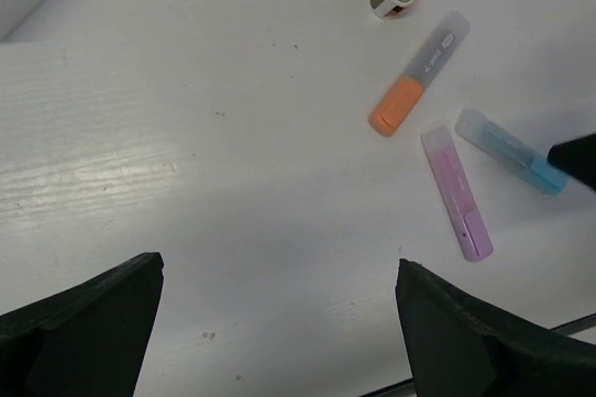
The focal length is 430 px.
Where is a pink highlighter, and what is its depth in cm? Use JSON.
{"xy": [467, 224], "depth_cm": 36.0}
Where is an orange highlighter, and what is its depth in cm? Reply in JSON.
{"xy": [439, 48], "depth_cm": 34.0}
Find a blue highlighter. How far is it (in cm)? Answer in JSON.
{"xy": [485, 134], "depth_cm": 36.0}
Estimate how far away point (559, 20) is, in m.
0.385
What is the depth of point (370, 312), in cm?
34.9
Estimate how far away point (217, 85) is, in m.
0.307
